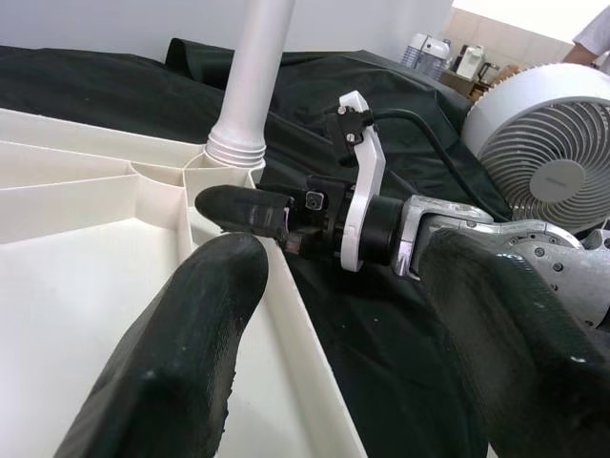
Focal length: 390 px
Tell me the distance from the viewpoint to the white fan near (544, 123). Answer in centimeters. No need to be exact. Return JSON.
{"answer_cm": 61}
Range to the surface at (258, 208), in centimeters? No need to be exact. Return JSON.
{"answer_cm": 25}
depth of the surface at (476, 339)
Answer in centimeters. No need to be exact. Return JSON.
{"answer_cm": 7}
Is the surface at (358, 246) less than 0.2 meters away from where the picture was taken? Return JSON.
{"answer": false}
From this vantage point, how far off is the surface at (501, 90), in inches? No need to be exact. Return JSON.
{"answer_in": 26}
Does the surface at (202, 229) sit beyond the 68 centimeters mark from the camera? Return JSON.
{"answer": false}
